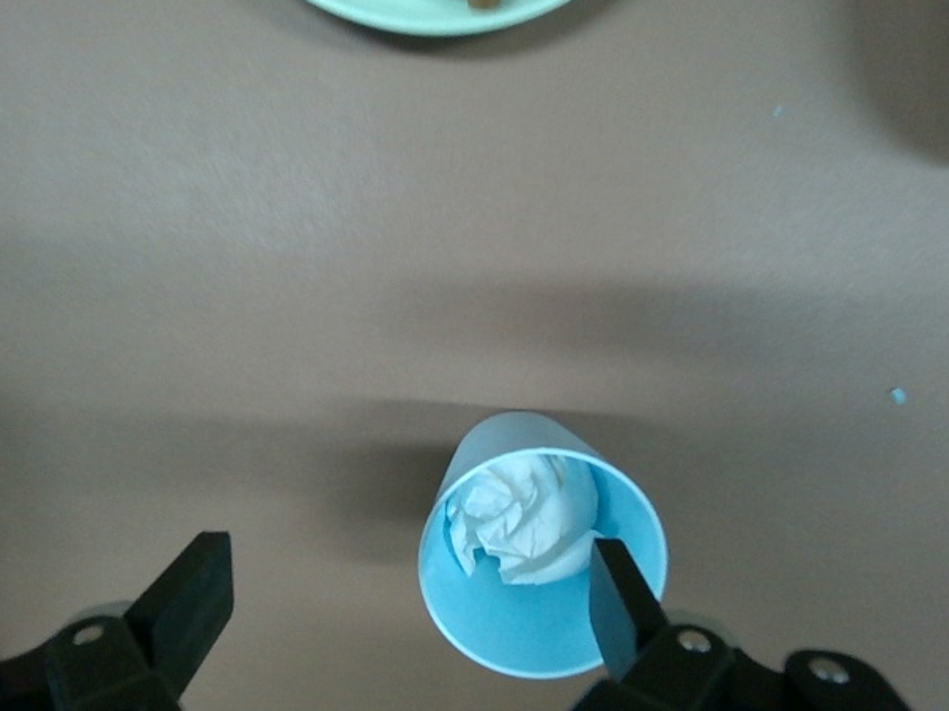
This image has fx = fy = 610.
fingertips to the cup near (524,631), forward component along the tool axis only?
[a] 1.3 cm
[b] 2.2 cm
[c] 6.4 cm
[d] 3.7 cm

d

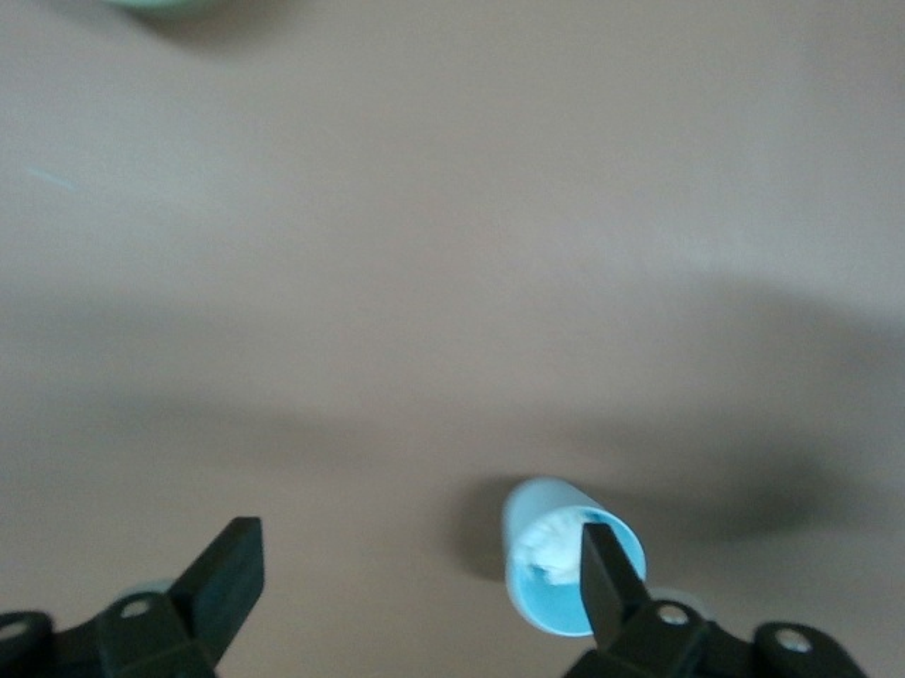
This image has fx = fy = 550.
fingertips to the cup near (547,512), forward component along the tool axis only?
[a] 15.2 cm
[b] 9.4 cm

a

